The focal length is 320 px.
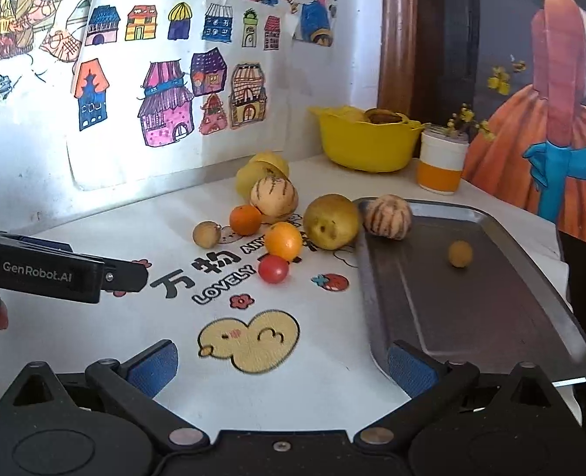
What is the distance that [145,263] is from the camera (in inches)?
10.53

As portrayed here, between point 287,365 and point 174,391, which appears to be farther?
point 287,365

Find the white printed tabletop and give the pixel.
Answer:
[195, 394]

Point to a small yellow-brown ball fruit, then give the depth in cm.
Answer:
[460,253], 28.0 cm

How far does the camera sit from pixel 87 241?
0.904ft

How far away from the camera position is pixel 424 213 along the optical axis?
39.2 centimetres

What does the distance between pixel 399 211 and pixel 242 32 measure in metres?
0.33

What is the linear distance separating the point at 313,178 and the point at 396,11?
0.41 m

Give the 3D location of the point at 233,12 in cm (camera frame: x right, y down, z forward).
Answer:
(-7.8, -31.4, 36.5)

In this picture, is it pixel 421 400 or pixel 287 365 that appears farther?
pixel 287 365

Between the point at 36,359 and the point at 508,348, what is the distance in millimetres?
336

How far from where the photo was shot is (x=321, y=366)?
184mm

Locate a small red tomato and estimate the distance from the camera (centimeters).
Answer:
(273,268), 24.9 centimeters

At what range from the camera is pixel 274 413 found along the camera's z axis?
153mm

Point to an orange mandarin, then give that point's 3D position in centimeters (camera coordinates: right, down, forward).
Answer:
(283,241), at (-0.8, 0.3, 27.1)

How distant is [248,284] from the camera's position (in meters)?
0.25

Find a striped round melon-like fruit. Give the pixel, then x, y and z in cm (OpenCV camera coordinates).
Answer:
[387,217], at (9.3, -2.1, 31.1)

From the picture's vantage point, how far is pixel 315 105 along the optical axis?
1.905 feet

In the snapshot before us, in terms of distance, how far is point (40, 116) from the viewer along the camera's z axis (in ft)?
0.79

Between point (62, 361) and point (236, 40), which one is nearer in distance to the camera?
point (62, 361)

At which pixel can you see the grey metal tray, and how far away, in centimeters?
(492, 313), 22.8 centimeters

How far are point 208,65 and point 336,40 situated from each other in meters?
0.32

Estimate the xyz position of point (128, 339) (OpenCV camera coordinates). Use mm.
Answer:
(-109, 66, 189)
